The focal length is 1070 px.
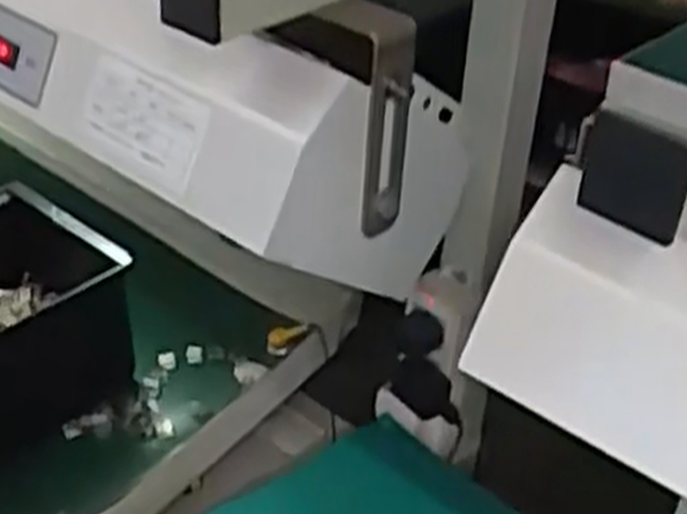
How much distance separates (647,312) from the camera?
45.0 centimetres

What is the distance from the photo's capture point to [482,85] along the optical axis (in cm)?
66.1

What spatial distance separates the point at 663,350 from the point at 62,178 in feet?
2.718

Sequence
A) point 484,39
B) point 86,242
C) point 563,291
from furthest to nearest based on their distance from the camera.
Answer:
point 86,242
point 484,39
point 563,291

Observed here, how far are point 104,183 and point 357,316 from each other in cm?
35.5

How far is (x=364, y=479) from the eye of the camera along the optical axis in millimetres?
829

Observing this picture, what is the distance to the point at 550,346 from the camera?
1.521 ft

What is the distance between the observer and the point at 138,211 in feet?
3.491

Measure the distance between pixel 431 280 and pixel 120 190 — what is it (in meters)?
0.386

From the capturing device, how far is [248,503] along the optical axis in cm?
82.8

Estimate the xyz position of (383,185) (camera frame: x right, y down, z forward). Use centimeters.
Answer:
(2.2, -3.9, 61.2)

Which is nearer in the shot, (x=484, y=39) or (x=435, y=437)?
(x=484, y=39)

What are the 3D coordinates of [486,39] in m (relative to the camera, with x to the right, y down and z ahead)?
(0.082, -0.124, 0.641)

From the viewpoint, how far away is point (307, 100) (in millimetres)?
572

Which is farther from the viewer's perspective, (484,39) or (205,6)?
(484,39)

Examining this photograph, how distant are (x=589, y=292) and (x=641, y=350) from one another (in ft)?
0.112

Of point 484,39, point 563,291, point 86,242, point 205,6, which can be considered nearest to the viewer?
point 563,291

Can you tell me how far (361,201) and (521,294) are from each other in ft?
0.559

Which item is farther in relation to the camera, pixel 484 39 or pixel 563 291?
pixel 484 39

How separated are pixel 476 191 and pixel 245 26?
0.238 m

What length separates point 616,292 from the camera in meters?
0.457

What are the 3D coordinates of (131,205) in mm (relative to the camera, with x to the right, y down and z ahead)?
(-211, -50, 1069)

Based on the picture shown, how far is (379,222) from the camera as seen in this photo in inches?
24.83
